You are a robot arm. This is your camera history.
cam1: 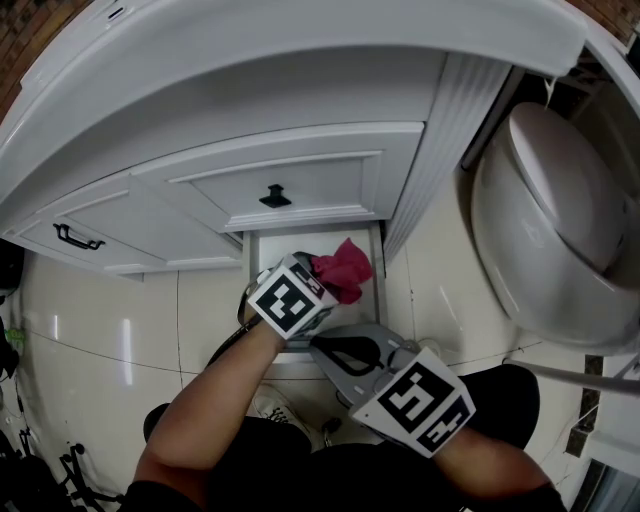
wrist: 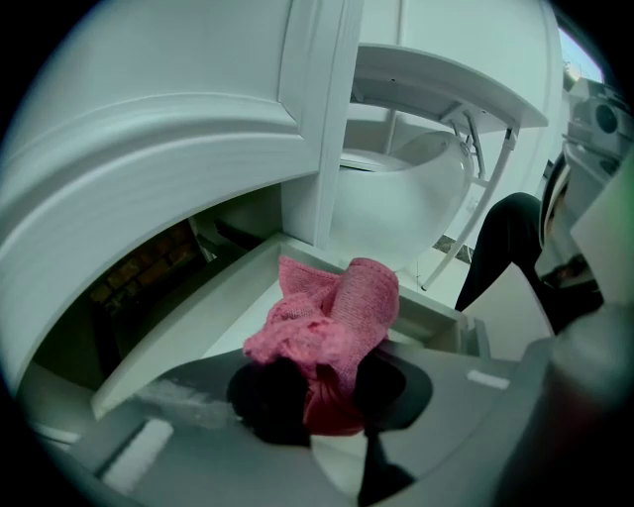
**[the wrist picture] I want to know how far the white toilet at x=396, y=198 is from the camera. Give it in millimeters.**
~397 mm.

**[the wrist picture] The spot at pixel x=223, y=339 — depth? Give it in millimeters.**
~127 mm.

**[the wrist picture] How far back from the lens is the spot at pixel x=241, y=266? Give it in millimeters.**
~133 mm.

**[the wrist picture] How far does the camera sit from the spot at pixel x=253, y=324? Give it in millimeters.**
~147 mm.

